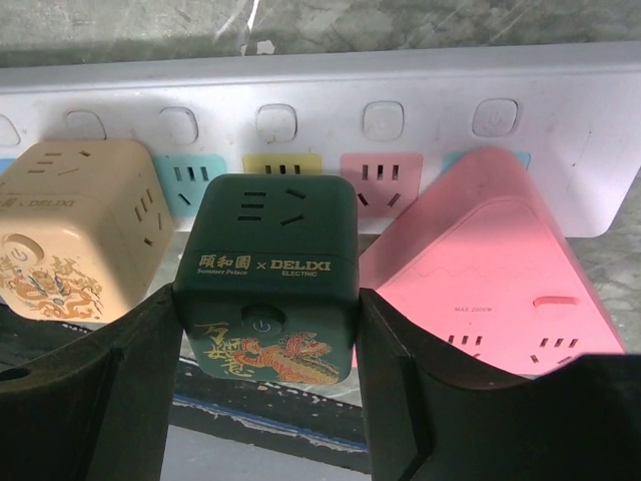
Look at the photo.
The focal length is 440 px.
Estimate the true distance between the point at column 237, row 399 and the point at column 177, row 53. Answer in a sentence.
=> I'd say 11.7 inches.
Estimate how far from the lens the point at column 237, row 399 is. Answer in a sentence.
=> Its depth is about 15.1 inches.
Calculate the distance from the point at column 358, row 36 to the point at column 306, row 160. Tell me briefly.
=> About 2.2 inches, straight-line.
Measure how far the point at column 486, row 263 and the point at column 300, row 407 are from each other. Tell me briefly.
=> About 10.4 inches apart.
